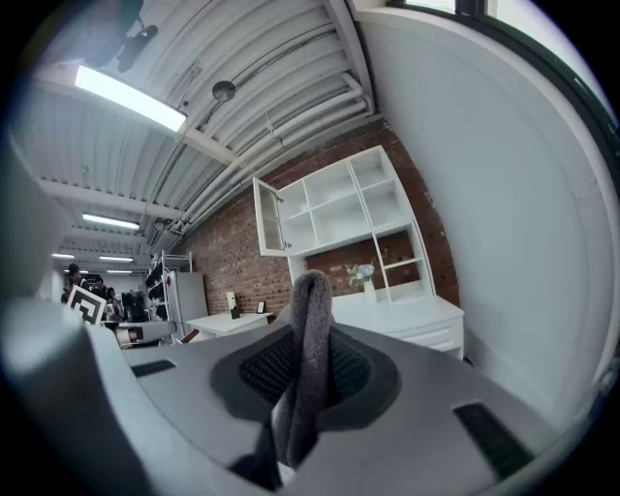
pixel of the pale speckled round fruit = no pale speckled round fruit in view
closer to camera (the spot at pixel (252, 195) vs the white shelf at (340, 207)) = white shelf at (340, 207)
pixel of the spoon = can't see any spoon
